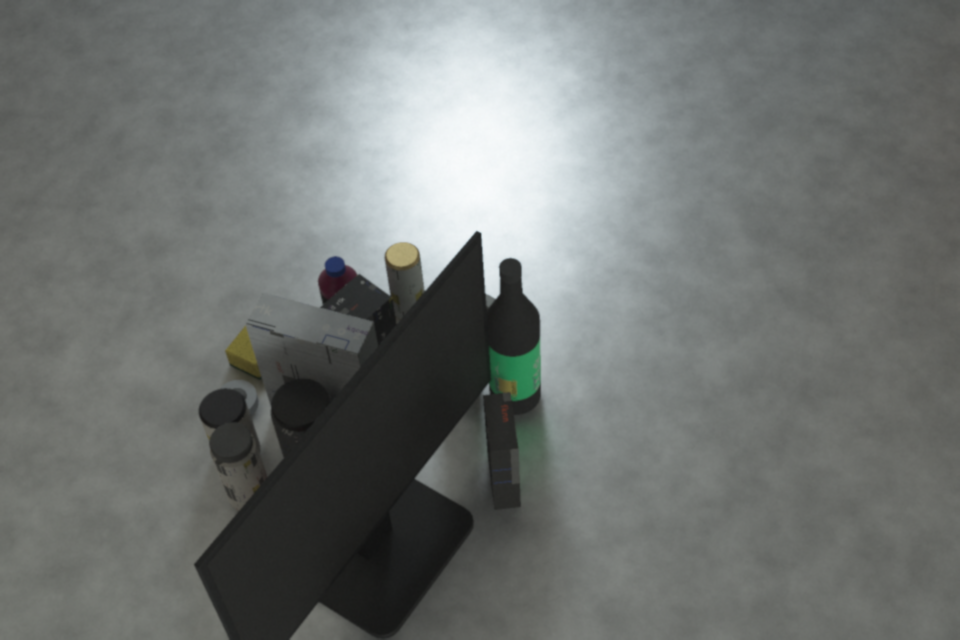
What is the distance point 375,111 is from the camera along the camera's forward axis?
237.6cm

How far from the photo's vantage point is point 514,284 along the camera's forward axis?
1.790 meters

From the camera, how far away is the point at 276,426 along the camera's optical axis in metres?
1.873

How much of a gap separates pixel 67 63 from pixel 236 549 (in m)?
1.315

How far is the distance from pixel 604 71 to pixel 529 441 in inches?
29.95

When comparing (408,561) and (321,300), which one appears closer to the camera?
(408,561)

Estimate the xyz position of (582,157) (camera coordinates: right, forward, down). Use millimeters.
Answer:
(170, 2293, -270)

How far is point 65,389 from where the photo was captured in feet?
6.769

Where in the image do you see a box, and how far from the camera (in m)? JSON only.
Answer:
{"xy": [502, 450], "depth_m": 1.786}

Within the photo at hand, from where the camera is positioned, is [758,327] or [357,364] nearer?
[357,364]

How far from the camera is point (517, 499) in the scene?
1895 mm

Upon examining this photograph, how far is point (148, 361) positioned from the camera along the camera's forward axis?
82.16 inches

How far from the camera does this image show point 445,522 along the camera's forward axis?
189.5 cm

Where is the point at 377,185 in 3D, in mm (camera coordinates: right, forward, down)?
(-169, 2276, -222)

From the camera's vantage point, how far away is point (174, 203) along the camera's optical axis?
7.452 ft

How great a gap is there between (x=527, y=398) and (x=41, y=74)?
3.696ft

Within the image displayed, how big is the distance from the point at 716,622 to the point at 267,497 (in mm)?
657

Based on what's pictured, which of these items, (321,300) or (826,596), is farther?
(321,300)

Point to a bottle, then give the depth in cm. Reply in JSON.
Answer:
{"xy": [514, 341], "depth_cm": 185.3}
